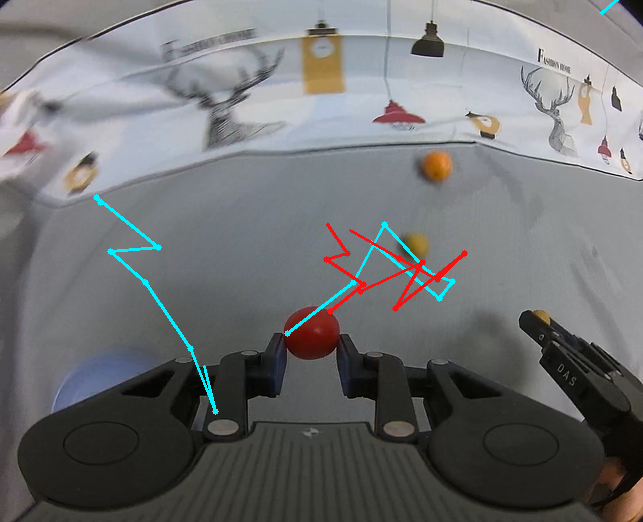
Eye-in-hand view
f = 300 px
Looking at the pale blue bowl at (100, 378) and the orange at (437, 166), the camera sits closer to the pale blue bowl.
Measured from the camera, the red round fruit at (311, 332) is 0.133 m away.
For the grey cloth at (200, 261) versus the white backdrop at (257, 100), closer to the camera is the grey cloth.
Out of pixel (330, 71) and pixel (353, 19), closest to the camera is pixel (353, 19).
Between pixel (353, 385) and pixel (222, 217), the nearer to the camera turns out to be pixel (353, 385).
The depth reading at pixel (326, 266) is 0.289 m.
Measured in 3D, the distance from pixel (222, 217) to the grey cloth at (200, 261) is 0.054 m.
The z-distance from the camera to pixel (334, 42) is 0.324 m.
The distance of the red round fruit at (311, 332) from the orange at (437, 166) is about 0.279 m.
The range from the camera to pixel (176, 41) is 0.274 m.
